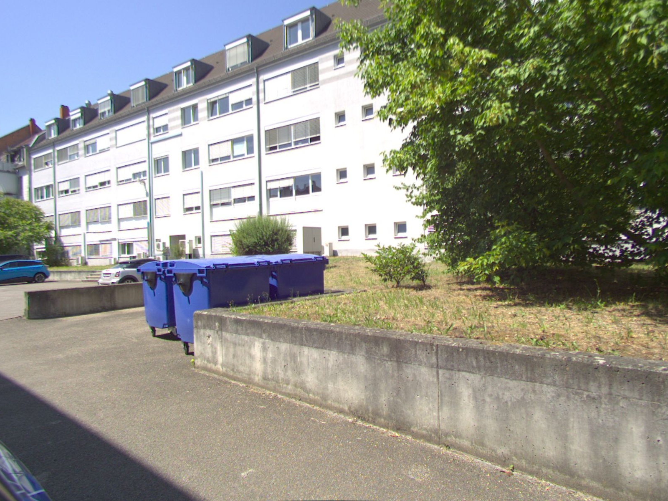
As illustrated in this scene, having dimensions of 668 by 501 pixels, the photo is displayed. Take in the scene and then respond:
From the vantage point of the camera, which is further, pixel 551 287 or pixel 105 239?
pixel 105 239

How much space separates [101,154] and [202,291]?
36.9 metres

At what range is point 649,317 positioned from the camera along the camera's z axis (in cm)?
367

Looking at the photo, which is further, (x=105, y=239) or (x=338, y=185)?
(x=105, y=239)

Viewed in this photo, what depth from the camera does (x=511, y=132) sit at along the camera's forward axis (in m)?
4.58

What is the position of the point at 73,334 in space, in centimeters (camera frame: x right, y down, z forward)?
(-495, 155, 790)

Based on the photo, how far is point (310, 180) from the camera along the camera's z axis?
93.2ft

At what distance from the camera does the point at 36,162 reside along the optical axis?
43.8 meters

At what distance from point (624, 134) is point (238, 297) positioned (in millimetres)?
5213

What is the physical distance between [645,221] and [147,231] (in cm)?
3306

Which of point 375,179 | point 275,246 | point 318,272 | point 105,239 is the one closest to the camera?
point 318,272

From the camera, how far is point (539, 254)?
499 cm

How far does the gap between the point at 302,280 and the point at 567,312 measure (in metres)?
3.87

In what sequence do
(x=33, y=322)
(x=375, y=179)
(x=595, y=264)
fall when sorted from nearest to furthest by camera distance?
(x=595, y=264) < (x=33, y=322) < (x=375, y=179)

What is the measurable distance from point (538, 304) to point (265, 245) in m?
15.9

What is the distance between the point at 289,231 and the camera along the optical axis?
20434mm

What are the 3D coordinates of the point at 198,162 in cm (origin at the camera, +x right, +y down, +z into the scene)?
(-942, -598, 2894)

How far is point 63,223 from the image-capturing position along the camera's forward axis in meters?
40.2

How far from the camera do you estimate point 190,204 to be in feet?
97.4

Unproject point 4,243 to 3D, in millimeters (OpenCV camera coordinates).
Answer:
(-28166, -577, 35569)

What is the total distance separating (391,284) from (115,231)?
33522mm

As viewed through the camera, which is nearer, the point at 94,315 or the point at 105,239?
the point at 94,315

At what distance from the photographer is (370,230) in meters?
21.8
